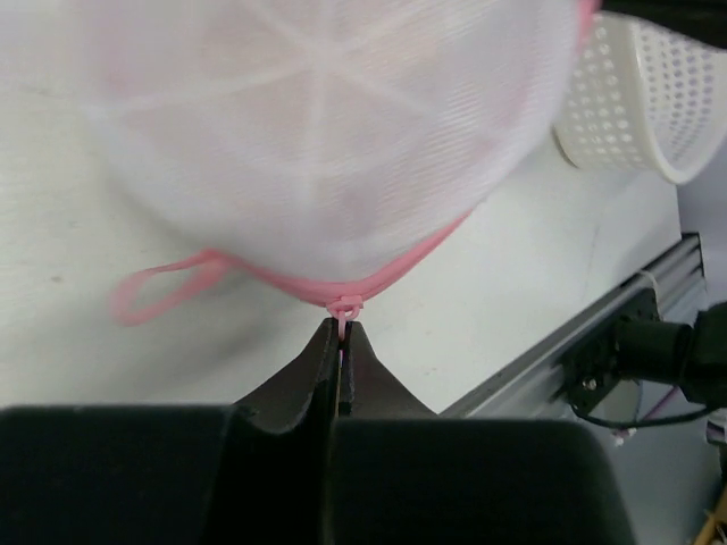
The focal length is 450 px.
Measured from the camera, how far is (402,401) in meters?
0.082

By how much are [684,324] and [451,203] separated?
0.408m

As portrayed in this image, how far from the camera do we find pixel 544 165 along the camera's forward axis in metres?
0.397

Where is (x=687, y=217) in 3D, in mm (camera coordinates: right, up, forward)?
(471, 84, 635)

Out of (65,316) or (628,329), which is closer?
(65,316)

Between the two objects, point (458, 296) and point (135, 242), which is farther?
point (458, 296)

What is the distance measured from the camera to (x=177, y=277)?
212 mm

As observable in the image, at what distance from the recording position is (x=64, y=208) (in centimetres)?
18.4

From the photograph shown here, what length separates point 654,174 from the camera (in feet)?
1.780

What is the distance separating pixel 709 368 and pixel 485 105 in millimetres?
375

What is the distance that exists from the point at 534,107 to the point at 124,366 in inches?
7.70

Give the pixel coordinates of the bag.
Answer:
[331, 126]

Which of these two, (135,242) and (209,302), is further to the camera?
(209,302)

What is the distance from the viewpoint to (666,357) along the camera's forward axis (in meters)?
0.412

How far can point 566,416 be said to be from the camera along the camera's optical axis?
42.0cm

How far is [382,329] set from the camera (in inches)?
11.36

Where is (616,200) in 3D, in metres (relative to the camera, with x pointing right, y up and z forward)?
(0.278, 0.082, 0.482)

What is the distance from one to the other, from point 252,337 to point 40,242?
0.340ft
